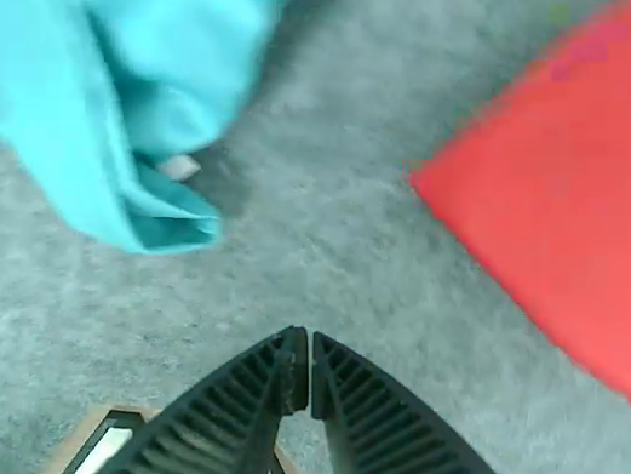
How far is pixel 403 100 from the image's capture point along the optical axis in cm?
22.4

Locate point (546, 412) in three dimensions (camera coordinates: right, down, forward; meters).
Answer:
(0.113, 0.086, 0.259)

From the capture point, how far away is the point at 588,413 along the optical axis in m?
0.260

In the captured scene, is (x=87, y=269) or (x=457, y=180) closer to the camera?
(x=457, y=180)

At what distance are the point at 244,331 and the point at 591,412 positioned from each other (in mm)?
174

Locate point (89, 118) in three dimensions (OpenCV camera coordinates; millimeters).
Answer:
(-74, -39, 185)

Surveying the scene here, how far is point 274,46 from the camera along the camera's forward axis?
0.715 ft

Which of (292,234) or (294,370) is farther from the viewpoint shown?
(292,234)

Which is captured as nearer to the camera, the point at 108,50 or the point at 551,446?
the point at 108,50

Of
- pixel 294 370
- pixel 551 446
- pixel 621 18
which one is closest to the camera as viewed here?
pixel 294 370

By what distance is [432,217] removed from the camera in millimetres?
235

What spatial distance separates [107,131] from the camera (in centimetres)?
18.7

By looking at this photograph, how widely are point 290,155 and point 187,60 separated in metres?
0.058

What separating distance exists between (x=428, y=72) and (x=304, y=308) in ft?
0.369

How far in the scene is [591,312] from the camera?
196mm

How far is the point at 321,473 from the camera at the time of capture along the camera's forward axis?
0.260m

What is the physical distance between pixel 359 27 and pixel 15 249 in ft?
0.544

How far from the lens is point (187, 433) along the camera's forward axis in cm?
9.5

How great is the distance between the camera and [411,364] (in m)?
0.250

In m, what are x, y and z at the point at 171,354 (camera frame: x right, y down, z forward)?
(-0.064, 0.052, 0.245)

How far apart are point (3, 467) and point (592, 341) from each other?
0.861ft

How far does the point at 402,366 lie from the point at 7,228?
0.584ft

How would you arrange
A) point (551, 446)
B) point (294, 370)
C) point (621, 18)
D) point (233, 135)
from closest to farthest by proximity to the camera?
point (294, 370) → point (621, 18) → point (233, 135) → point (551, 446)
